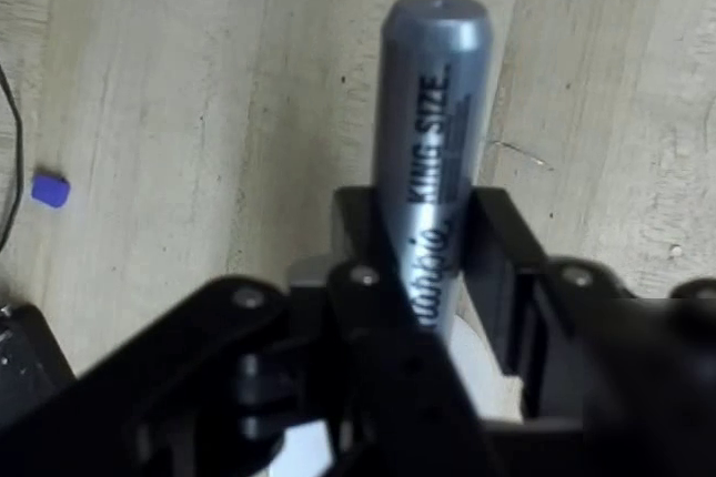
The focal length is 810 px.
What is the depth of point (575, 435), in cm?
9.7
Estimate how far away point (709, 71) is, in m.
0.28
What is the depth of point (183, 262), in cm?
34.4
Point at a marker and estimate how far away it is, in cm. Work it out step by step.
Position in the image: (434, 103)
Opposite edges: (375, 158), (478, 165)
Span in pixels = √((478 - 375)² + (165 - 158)²) = 103 px
Actual span ≈ 2.0 cm
Depth = focal length · actual span / span in pixels = 810 · 2.0 / 103 = 15.7 cm
